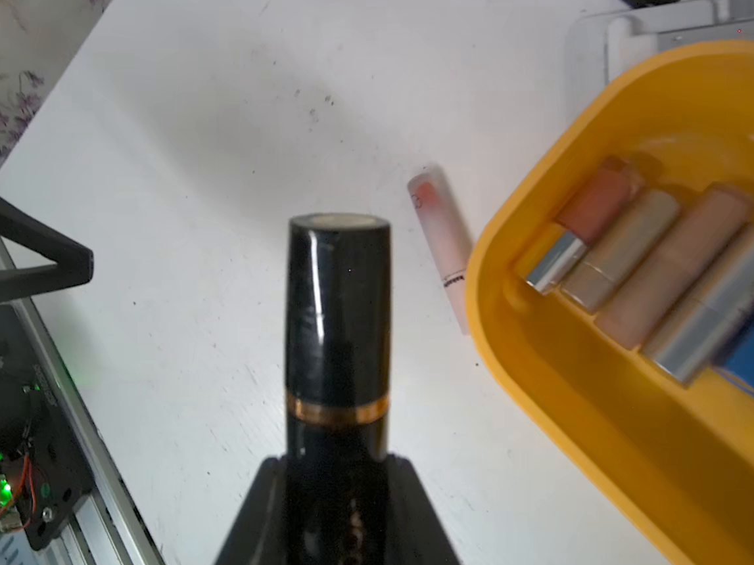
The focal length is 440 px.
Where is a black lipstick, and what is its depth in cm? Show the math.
Pixel: (337, 330)
Endpoints: (286, 419), (387, 420)
Apparent span = √((387 - 286)² + (420 - 419)²) = 101 px
Physical span ≈ 1.8 cm
Depth = focal length × physical span / apparent span = 440 × 1.8 / 101 = 7.8 cm
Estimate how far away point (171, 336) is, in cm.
34.0
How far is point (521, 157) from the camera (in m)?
0.260
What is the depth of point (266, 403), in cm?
29.5
